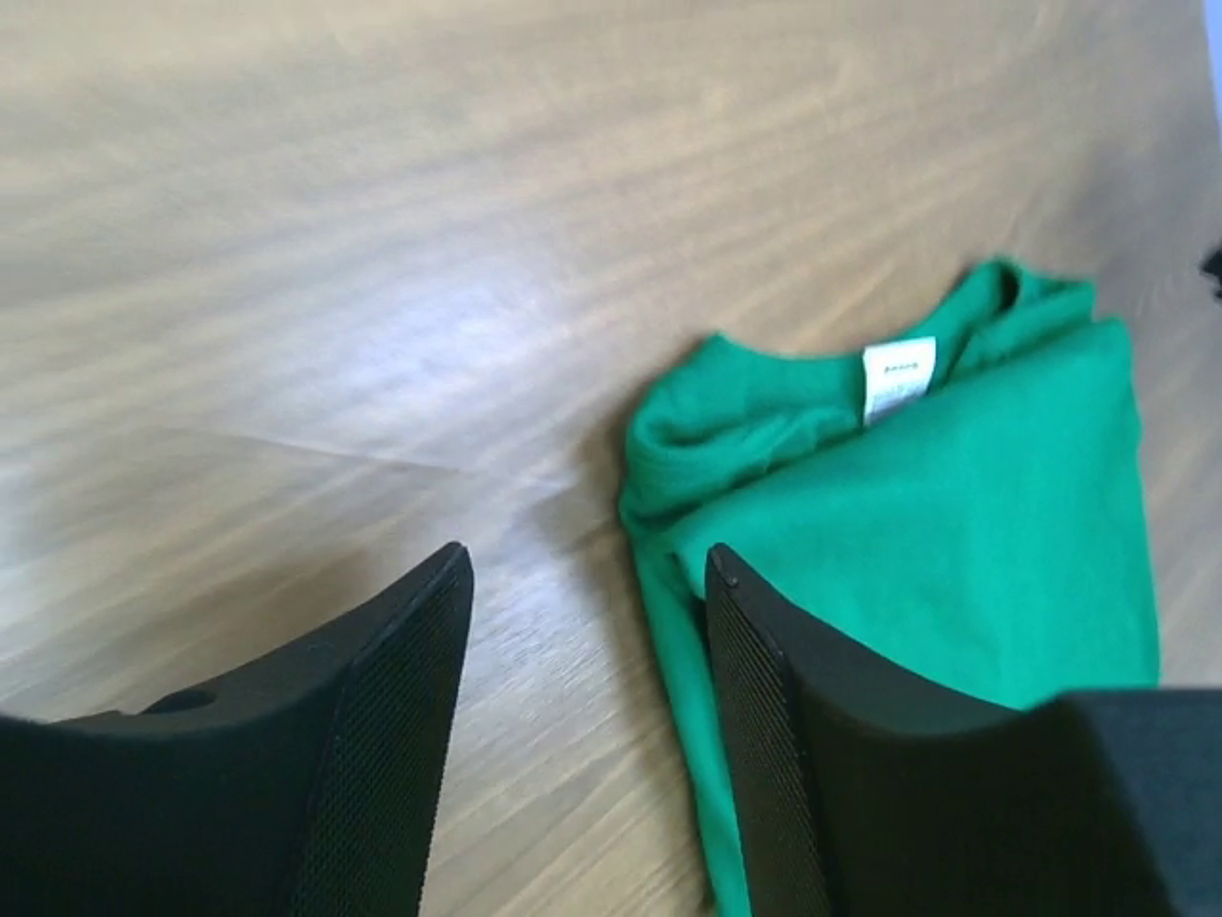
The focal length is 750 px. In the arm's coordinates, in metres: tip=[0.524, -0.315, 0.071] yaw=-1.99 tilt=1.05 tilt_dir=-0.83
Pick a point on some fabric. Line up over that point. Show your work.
Fabric: pixel (965, 533)
Spot straight below the gripper: (479, 538)
Offset right in the image ≈ 0.191 m
Offset up in the image ≈ -0.006 m
Image right, in the arm's axes = (cos(yaw), sin(yaw)) = (cos(-1.99), sin(-1.99)) = (-0.407, -0.913)
Image up, in the arm's axes = (-sin(yaw), cos(yaw)) = (0.913, -0.407)
Move = offset right · image right + offset up · image up = 0.191 · (-0.407, -0.913) + (-0.006) · (0.913, -0.407) = (-0.083, -0.172) m
New position = tip + move = (0.524, -0.315) + (-0.083, -0.172) = (0.441, -0.487) m
Length of the move = √((-0.083)² + (-0.172)²) = 0.191 m
Already lined up (within 0.02 m)? 0.191 ≥ 0.02, so no
